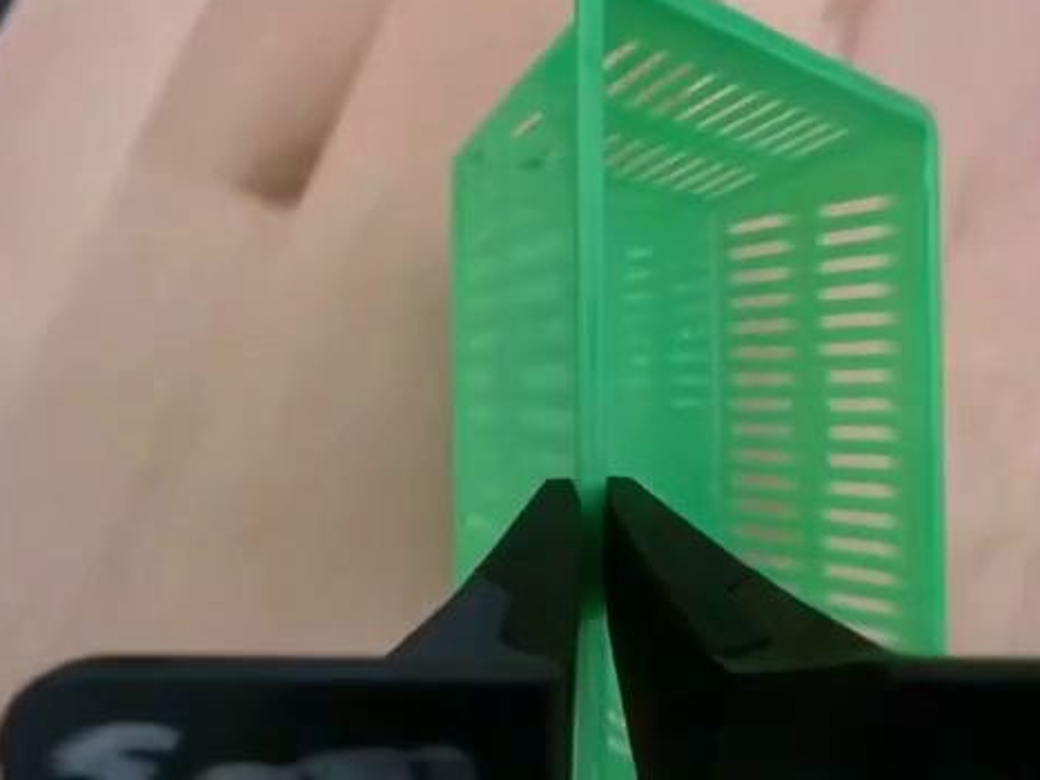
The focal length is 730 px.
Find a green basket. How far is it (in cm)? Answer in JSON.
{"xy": [695, 301], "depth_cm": 18.8}
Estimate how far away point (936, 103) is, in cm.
23.7
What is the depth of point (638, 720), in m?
0.080
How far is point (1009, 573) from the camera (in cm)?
22.0
